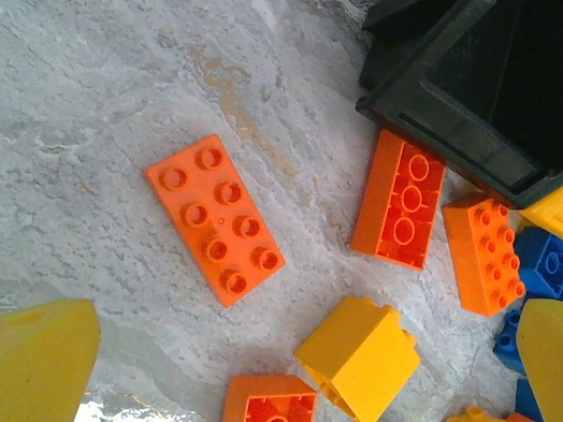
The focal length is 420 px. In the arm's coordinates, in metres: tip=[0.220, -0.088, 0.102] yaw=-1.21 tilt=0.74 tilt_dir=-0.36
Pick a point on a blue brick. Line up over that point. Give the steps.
Blue brick: pixel (505, 349)
Spot straight below the gripper: (198, 271)
Offset right in the picture ≈ 0.191 m
Offset up in the picture ≈ -0.064 m
Picture right, in the arm's axes = (cos(yaw), sin(yaw)) = (cos(-1.21), sin(-1.21)) = (0.353, -0.936)
Picture up, in the arm's axes = (-sin(yaw), cos(yaw)) = (0.936, 0.353)
Move = offset right × picture right + offset up × picture up = 0.191 × (0.353, -0.936) + (-0.064) × (0.936, 0.353) = (0.008, -0.201) m
Goal = tip + move = (0.220, -0.088) + (0.008, -0.201) = (0.228, -0.289) m
Distance to move = √(0.008² + (-0.201)²) = 0.201 m
Lined up before moving (within 0.02 m)? 0.201 ≥ 0.02, so no
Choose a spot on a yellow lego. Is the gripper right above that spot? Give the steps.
Yellow lego: pixel (359, 357)
Spot straight below the gripper: (198, 271)
Offset right in the picture ≈ 0.061 m
Offset up in the picture ≈ -0.037 m
Picture right, in the arm's axes = (cos(yaw), sin(yaw)) = (cos(-1.21), sin(-1.21)) = (0.353, -0.936)
Picture up, in the arm's axes = (-sin(yaw), cos(yaw)) = (0.936, 0.353)
Move = offset right × picture right + offset up × picture up = 0.061 × (0.353, -0.936) + (-0.037) × (0.936, 0.353) = (-0.013, -0.070) m
Goal = tip + move = (0.220, -0.088) + (-0.013, -0.070) = (0.207, -0.158) m
Distance to move = √((-0.013)² + (-0.070)²) = 0.071 m
Lined up (within 0.02 m)? 0.071 ≥ 0.02, so no
